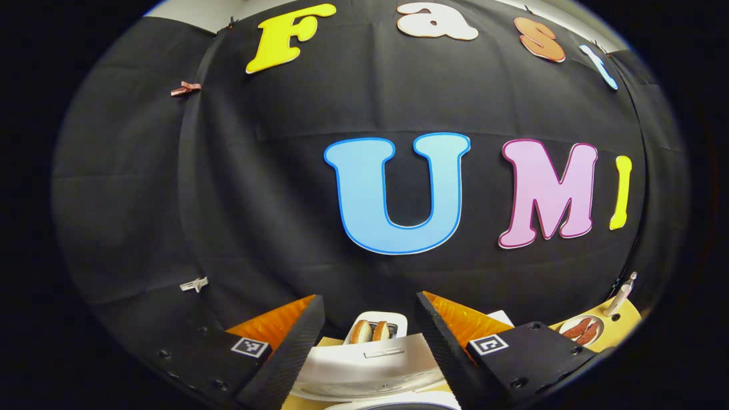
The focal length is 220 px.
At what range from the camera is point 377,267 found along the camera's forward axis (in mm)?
503

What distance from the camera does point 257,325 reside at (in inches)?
3.63

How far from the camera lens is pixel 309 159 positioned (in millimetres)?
484

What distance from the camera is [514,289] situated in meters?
0.439

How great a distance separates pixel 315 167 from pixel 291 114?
16.9 cm

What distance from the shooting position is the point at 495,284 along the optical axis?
45.0 centimetres

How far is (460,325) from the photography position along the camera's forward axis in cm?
9.1

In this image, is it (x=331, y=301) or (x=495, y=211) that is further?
(x=331, y=301)

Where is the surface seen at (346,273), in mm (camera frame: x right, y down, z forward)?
(-46, 197, 518)

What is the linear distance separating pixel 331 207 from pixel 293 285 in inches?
11.12

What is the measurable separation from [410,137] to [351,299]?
0.488m

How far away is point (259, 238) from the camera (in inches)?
20.60

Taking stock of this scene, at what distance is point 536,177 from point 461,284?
0.358m

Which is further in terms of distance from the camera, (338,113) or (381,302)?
(381,302)

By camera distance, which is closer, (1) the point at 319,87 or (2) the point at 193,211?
(1) the point at 319,87

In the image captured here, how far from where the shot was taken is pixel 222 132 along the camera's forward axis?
482mm

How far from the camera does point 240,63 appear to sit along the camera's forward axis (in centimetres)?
44.7

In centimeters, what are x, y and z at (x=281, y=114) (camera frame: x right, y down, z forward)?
(-21.4, -26.1, 46.9)

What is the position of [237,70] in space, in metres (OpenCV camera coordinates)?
(-0.405, -0.479, 0.451)

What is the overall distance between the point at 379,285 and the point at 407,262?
3.95 inches

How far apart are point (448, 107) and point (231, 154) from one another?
0.576 meters
